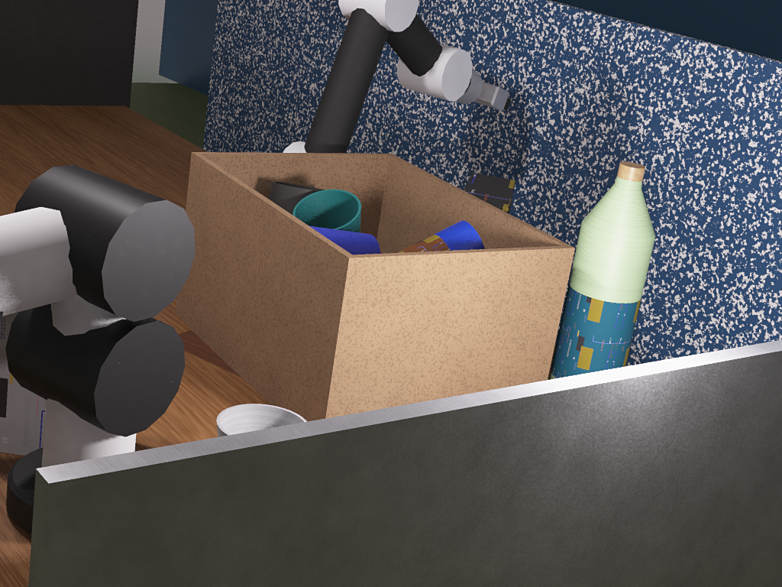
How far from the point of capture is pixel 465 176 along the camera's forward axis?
87.17 inches

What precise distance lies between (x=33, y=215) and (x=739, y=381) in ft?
2.15

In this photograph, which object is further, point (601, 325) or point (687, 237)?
point (687, 237)

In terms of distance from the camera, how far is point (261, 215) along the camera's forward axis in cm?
142.4

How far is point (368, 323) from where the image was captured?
1.31 metres

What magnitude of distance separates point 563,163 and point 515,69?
19.2 centimetres

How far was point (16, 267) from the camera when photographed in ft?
3.29

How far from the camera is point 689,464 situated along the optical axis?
1.17 meters

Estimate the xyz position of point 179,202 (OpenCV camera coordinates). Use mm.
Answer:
(-360, -156, 2138)

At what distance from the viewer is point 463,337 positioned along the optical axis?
1.39m

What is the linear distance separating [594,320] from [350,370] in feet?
1.08

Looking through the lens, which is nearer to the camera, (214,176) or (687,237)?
(214,176)

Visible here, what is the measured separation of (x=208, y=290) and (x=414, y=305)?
0.34m

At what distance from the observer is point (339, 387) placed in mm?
1320

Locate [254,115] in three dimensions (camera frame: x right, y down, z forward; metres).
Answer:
(-0.300, -0.391, 2.759)

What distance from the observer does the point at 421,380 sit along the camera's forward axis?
137.7 centimetres

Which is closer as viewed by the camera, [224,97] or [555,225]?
[555,225]
